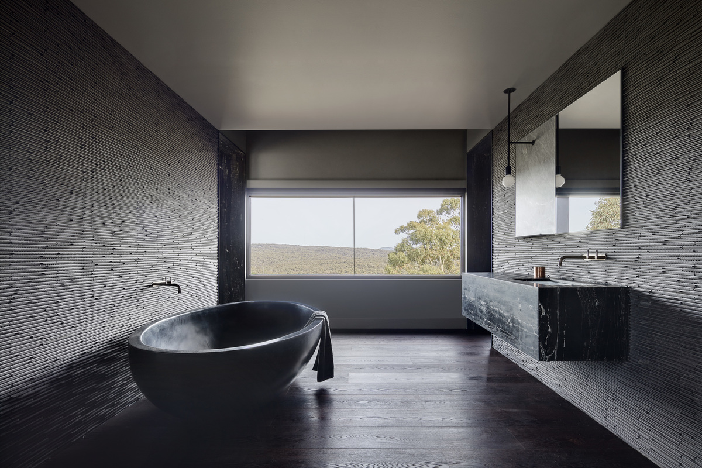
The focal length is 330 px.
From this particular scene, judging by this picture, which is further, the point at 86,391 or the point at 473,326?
the point at 473,326

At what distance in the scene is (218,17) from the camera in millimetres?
1887

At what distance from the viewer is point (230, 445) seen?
180cm

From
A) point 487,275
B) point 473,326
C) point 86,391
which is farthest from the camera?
point 473,326

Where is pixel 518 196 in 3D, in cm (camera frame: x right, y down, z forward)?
(154, -35, 305)

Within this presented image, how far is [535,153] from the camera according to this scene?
2.76 meters

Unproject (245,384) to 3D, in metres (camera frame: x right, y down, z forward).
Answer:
(-0.57, 0.82, 1.80)

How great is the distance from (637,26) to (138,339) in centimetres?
327

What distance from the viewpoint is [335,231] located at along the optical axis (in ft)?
15.5

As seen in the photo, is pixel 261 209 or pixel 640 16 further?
pixel 261 209

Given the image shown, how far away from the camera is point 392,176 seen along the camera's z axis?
4531mm

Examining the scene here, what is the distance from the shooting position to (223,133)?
13.1 feet

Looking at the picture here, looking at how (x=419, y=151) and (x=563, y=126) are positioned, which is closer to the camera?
(x=563, y=126)

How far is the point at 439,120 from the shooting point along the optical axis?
336cm

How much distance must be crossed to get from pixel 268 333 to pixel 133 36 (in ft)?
8.10

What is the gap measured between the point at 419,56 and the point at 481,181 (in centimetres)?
251

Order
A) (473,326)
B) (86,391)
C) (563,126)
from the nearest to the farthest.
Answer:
(86,391) < (563,126) < (473,326)

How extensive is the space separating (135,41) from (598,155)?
3.03 m

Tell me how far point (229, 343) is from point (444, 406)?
1888 millimetres

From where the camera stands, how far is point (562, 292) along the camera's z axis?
1899 millimetres

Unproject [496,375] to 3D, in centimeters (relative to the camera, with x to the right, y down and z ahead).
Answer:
(123, 120, 281)

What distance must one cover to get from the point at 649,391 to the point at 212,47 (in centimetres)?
321

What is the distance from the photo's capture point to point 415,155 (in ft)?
14.9
